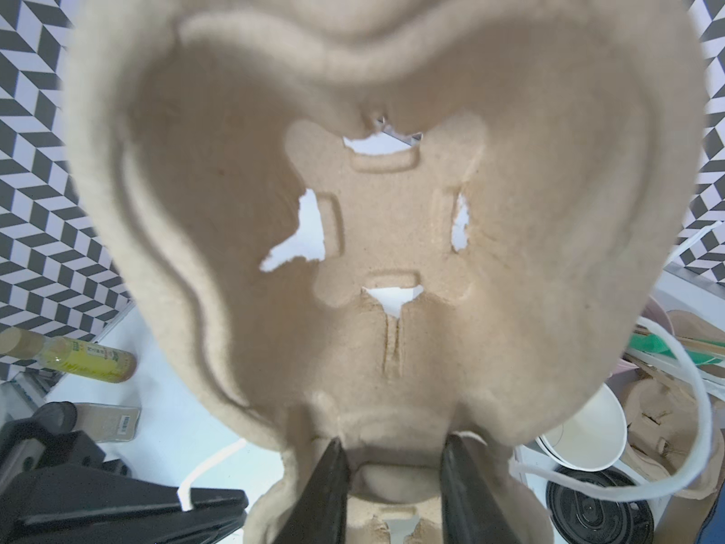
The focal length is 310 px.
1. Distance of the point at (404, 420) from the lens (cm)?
about 8.7 cm
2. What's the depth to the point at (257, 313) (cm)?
about 8.5 cm
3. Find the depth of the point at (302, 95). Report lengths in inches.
about 2.5 in
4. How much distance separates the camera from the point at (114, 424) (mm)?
about 422 mm
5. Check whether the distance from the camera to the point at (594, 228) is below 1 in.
no
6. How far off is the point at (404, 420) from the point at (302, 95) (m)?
about 0.081 m
